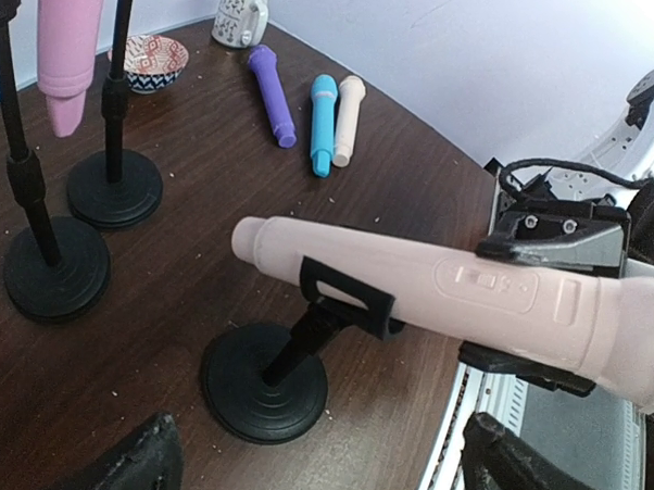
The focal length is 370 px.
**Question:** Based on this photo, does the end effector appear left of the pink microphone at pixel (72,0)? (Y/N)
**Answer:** N.

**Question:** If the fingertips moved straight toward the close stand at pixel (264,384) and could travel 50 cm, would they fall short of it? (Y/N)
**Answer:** N.

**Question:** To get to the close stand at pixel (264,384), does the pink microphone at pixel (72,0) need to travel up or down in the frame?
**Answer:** Down.

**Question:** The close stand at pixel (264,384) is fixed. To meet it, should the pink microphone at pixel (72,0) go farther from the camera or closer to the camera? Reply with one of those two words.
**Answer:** Farther.

